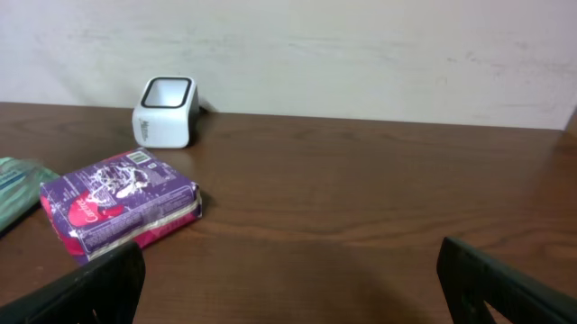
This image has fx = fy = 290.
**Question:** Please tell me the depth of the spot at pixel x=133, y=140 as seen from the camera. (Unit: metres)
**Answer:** 0.507 m

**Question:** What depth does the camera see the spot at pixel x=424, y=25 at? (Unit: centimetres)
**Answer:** 52.8 cm

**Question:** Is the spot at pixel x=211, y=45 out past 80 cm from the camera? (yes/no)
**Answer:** no

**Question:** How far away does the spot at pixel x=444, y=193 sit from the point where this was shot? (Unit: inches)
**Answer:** 15.9 in

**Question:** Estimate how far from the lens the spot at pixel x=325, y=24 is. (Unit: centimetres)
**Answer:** 53.3 cm

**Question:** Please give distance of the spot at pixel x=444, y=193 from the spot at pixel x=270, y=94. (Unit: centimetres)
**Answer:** 37.1 cm

